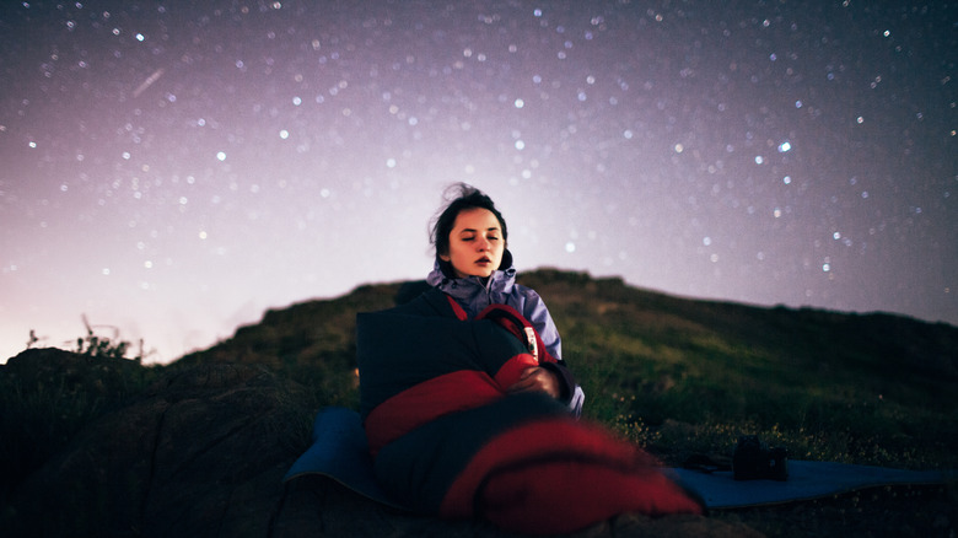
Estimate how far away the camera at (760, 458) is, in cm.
158.0
